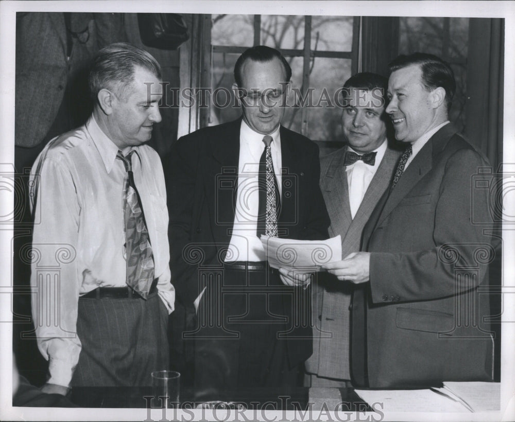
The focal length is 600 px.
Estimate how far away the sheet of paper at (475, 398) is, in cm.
282.1
